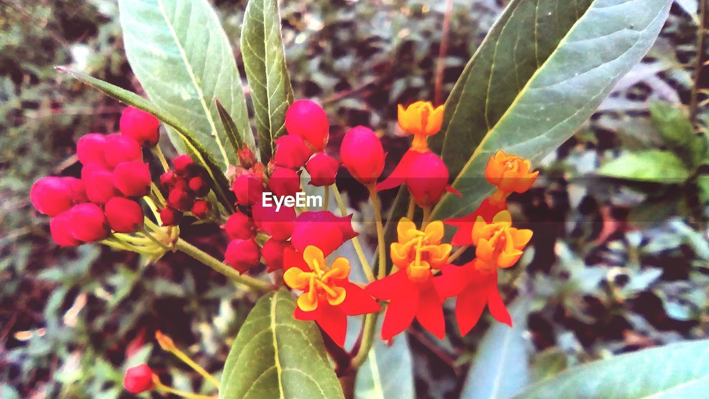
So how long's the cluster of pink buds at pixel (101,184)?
1.9 cm
